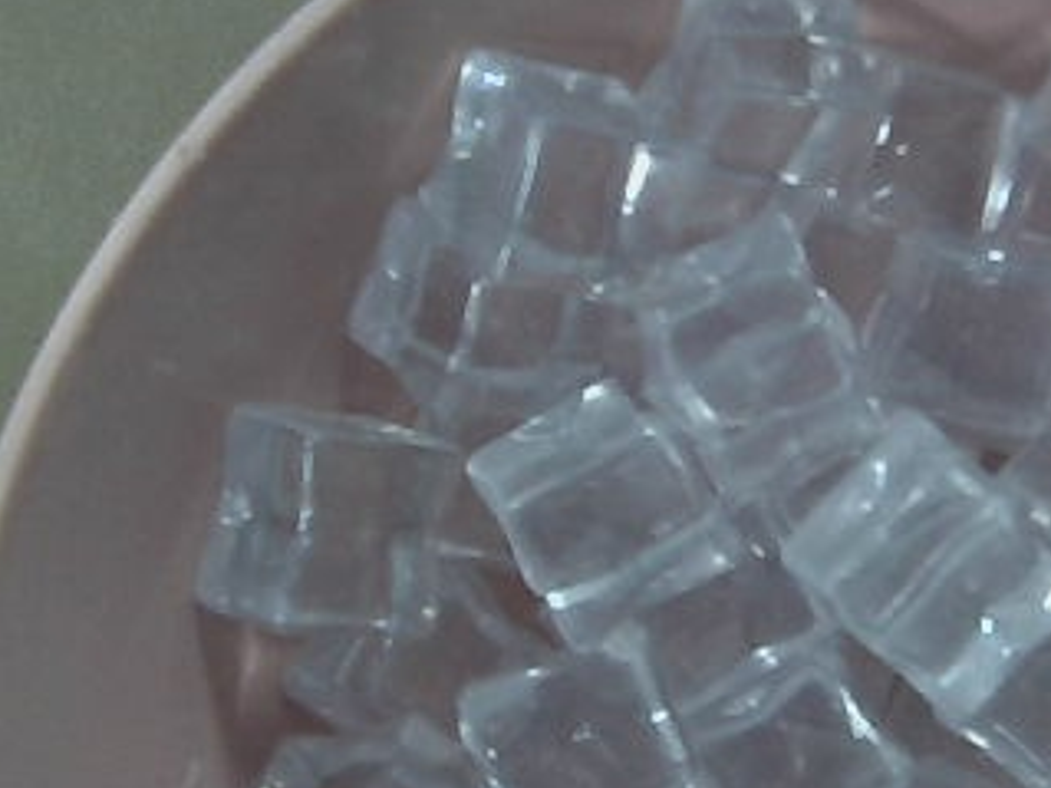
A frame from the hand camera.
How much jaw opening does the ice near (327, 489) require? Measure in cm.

2.0 centimetres.

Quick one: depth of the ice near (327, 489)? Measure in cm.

17.1 centimetres.

